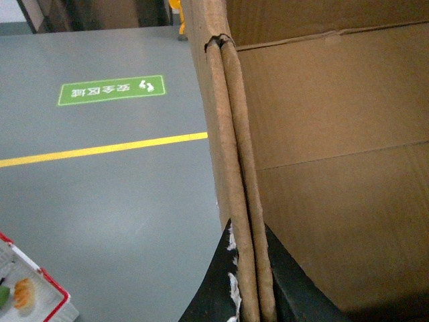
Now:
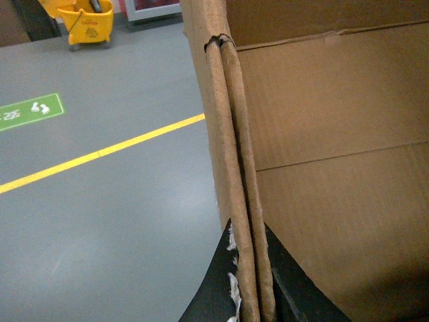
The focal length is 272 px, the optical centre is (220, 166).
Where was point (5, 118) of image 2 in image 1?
[117, 89]
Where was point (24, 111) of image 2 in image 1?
[133, 86]
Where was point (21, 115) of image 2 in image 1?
[130, 89]
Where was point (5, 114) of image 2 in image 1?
[118, 85]
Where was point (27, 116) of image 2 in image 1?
[135, 91]
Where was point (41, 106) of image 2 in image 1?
[147, 84]
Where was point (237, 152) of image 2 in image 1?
moved
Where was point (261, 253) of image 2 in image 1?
on the gripper
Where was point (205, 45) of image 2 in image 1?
on the gripper
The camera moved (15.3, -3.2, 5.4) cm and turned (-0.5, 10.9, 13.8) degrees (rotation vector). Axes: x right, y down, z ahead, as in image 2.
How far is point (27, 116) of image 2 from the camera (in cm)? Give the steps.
In image 1: (135, 91)
Lens distortion: small
Corrected for the turn = (135, 91) rotated by (0.5, -10.9, -13.8) degrees = (56, 113)
Parallax in x = 56 − 27 = 29 px
Pixels from centre = 56 − 220 = -164 px
Depth = (focal length × move right − pixels from centre × move ahead) ÷ parallax = (272 × 15.3 − (-164) × 5.4) ÷ 29 = (4161.6 − (-885.6)) ÷ 29 = 5047.2 ÷ 29 = 174.0 cm
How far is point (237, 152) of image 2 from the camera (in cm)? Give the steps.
In image 1: it moved, so can't triangulate
Depth ≈ 7.3 cm
